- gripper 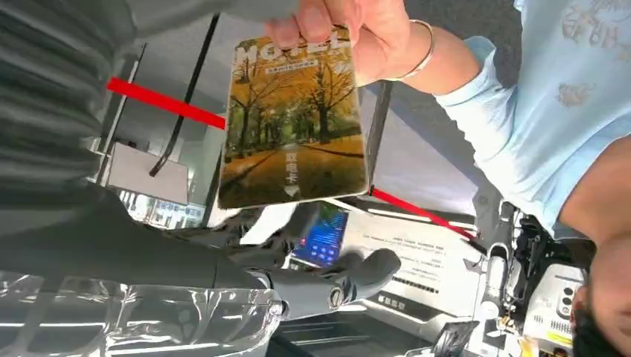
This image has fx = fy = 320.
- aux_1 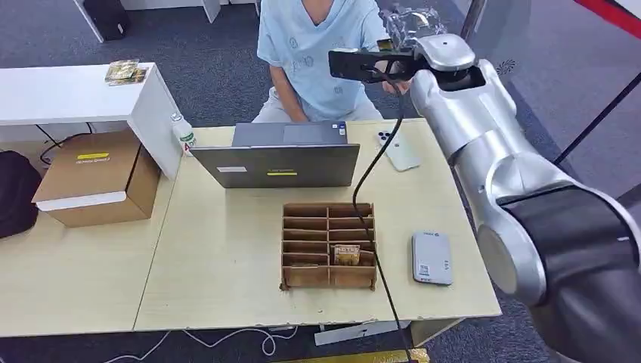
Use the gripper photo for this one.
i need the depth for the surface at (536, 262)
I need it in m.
About 1.33 m.

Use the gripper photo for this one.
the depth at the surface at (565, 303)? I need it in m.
Roughly 1.23 m from the viewpoint.

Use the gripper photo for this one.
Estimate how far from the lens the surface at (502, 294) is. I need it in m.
About 1.40 m from the camera.

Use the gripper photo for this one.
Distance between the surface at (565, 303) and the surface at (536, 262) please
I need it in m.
Just about 0.17 m.

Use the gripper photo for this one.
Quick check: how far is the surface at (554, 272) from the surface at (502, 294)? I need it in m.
0.22 m or so.

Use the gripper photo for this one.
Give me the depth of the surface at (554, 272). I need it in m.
Its depth is about 1.28 m.

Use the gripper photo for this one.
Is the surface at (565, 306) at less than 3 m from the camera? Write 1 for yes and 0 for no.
1

